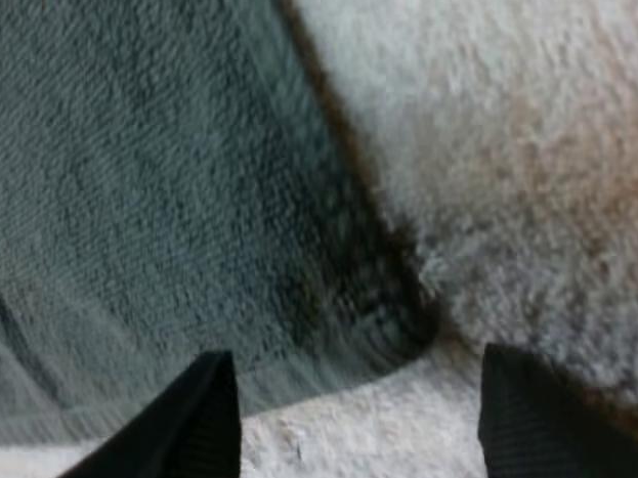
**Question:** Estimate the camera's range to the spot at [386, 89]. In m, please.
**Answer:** Roughly 0.111 m

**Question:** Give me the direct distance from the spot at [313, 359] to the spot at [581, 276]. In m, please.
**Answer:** Roughly 0.063 m

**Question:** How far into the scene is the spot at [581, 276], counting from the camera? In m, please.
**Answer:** Roughly 0.103 m

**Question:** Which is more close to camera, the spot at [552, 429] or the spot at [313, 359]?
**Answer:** The spot at [552, 429]

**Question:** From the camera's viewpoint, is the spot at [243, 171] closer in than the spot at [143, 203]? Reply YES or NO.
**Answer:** YES

